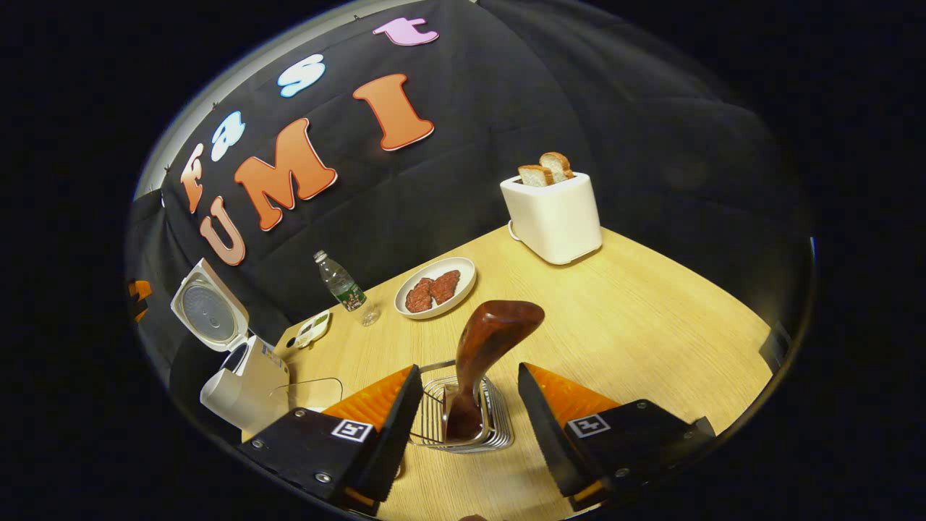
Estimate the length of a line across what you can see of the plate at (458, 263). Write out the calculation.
Real span: about 20.0 cm
Edge pixels: (396, 309), (475, 269)
Apparent span = sqrt((475 - 396)^2 + (309 - 269)^2) = 89 px
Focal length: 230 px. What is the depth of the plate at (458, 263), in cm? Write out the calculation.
Distance = focal length * real span / apparent span = 230 * 20.0 / 89 = 51.7 cm
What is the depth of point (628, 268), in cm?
31.1
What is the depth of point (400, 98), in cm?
45.6
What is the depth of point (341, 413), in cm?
7.4
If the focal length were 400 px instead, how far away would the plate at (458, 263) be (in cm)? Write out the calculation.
Distance = focal length * real span / apparent span = 400 * 20.0 / 89 = 89.9 cm
